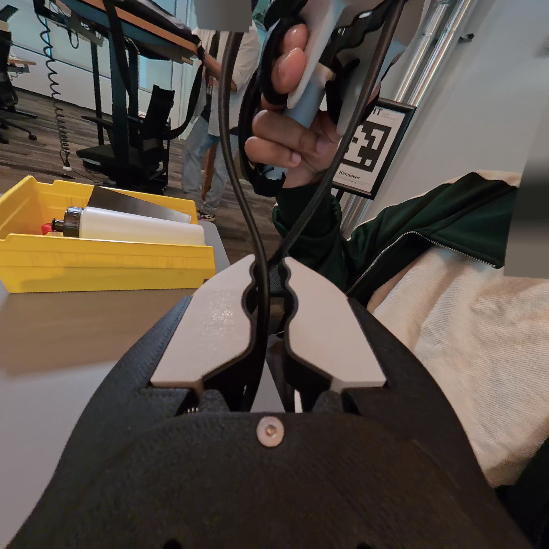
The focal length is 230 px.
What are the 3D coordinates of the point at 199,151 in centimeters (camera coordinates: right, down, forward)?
(-61.6, -101.3, 189.2)

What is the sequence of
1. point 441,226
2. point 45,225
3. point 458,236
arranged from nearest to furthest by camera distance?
point 458,236 → point 441,226 → point 45,225

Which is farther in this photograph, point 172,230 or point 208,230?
point 208,230

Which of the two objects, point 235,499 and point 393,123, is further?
point 393,123

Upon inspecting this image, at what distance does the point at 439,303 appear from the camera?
12.04 inches

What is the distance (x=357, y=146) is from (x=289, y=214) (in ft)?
2.407

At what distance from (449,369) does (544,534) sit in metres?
0.139

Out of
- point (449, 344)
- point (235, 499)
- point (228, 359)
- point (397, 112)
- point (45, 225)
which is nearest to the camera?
point (235, 499)

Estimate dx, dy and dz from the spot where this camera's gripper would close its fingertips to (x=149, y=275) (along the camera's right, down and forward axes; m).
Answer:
(-0.207, 0.011, 0.239)

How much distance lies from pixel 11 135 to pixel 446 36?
4725mm

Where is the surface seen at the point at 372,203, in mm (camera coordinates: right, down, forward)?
(1247, -903, 2941)

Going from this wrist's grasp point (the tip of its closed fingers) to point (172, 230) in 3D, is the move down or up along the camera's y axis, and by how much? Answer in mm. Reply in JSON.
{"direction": "up", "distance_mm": 68}

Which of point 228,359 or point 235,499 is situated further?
point 228,359

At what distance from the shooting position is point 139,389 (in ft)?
0.203

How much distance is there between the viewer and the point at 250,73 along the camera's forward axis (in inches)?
64.67

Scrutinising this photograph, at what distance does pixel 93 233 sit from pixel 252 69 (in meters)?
1.886

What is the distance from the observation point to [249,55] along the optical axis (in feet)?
5.109

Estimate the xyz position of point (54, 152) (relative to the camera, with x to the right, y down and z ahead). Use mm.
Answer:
(-2557, -1423, 2681)

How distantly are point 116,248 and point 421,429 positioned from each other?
0.386m

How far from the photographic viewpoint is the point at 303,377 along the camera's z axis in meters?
0.070

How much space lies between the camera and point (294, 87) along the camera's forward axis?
13.2 centimetres

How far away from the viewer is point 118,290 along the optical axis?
386 millimetres

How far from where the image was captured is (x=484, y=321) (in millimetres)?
269

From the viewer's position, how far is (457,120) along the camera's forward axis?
2108 millimetres

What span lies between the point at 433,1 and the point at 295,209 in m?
3.516

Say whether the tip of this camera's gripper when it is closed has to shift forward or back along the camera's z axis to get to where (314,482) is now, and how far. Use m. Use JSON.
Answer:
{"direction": "back", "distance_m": 0.101}

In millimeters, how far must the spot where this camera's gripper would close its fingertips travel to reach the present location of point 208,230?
559
